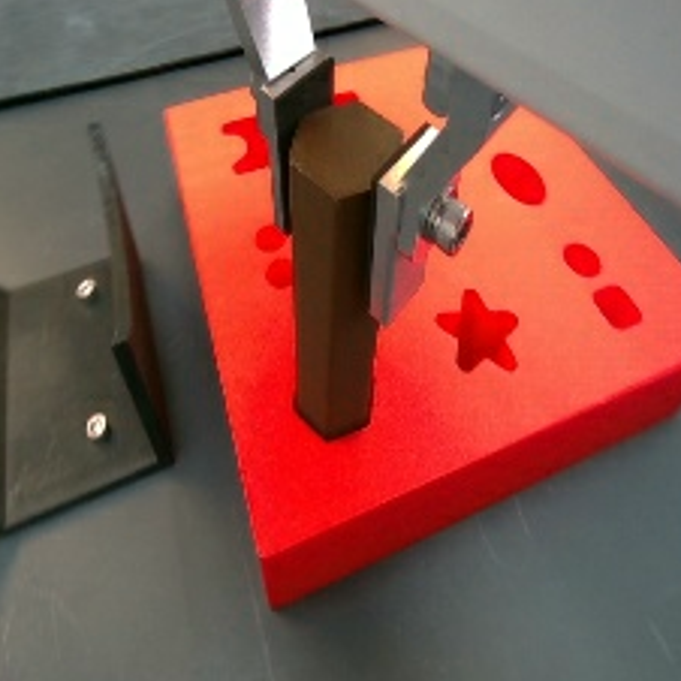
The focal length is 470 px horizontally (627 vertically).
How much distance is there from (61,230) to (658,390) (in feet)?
1.141

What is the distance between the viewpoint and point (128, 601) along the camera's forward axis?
0.645 feet

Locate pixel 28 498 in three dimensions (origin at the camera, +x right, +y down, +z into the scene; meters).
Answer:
(-0.145, 0.055, 0.210)

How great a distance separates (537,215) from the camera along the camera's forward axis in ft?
0.820

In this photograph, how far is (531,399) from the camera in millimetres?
195

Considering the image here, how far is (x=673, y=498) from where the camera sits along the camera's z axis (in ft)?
0.756

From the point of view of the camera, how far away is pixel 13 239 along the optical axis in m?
0.299

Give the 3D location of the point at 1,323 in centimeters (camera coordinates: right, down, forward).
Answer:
(-19.1, -0.7, 25.4)

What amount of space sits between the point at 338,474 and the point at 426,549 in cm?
6.4

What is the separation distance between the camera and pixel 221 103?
0.958 feet

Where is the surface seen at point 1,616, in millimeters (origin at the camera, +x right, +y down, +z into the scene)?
(-144, 88, 191)

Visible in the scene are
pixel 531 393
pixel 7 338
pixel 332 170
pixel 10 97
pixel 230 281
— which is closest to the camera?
pixel 332 170

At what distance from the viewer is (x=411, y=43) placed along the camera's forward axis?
17.15 inches

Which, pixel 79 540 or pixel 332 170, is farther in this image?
pixel 79 540

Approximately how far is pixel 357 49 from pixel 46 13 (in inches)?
10.28

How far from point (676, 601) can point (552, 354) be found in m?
0.096

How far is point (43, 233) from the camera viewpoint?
303 millimetres

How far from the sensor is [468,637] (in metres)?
0.196

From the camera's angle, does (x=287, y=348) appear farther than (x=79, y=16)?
No

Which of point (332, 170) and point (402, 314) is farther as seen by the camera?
point (402, 314)

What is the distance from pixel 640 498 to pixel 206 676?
208mm

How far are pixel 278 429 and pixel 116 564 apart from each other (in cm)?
9.3

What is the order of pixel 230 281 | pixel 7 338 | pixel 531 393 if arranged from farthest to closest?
pixel 7 338
pixel 230 281
pixel 531 393
